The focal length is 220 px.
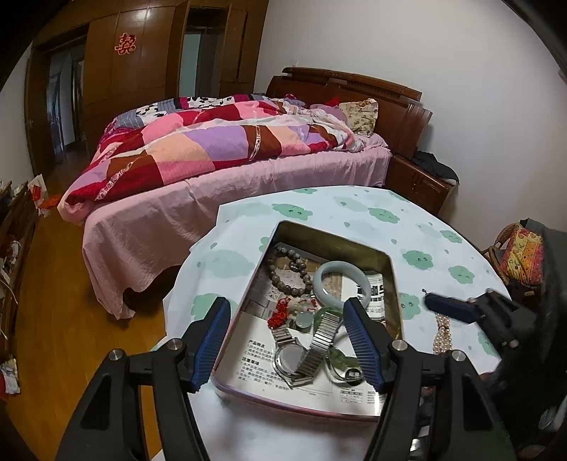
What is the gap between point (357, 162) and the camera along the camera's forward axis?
4.111 feet

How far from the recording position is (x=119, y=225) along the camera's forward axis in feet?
1.812

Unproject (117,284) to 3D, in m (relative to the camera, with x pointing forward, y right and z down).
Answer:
(0.631, -0.632, 0.149)

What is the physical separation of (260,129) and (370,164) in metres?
0.815

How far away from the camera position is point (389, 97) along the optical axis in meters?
1.420

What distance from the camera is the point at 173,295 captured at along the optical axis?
255 mm

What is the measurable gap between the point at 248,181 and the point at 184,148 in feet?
0.953

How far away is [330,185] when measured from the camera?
116.8 cm

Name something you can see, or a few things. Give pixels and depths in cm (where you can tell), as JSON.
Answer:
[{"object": "steel watch", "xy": [301, 355], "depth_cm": 17.3}, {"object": "basket", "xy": [521, 255]}, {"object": "pale jade bangle", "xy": [342, 285]}, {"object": "metal tin", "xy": [393, 280], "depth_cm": 22.2}, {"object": "patchwork quilt", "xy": [220, 142], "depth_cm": 76.4}, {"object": "bead bracelet", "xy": [289, 271]}]

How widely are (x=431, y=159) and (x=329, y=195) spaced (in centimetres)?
162.6

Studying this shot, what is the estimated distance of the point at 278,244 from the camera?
0.284m

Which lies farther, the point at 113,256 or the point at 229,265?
the point at 113,256

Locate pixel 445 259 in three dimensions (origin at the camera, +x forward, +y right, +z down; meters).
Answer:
(0.337, 0.305, 0.028)

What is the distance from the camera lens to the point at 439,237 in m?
0.386

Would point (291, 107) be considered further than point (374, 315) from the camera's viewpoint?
Yes

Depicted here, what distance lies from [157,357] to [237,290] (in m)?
0.164

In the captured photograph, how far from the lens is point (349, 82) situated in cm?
166.3

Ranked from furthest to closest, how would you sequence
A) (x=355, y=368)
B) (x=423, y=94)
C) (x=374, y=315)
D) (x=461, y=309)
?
(x=423, y=94)
(x=374, y=315)
(x=355, y=368)
(x=461, y=309)
